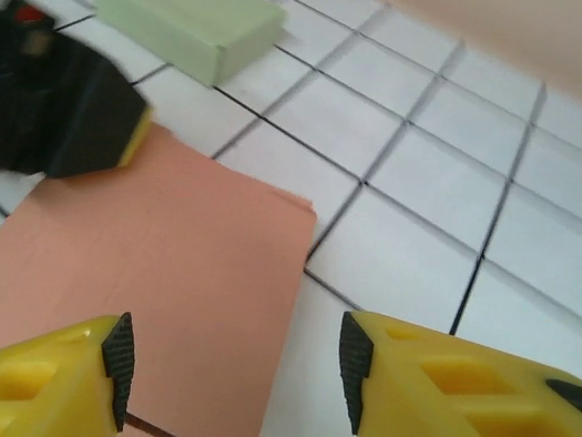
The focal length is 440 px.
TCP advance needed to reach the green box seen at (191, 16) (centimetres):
33.1
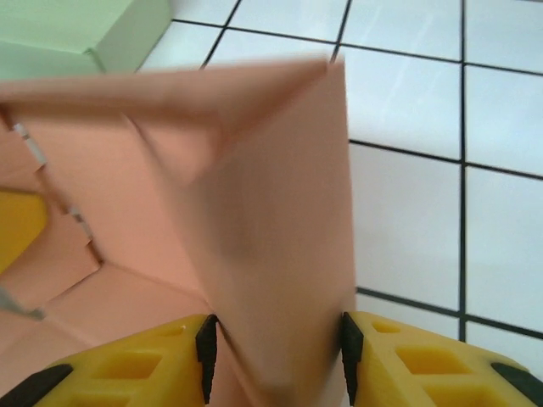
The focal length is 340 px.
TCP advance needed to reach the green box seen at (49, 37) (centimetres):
18.5
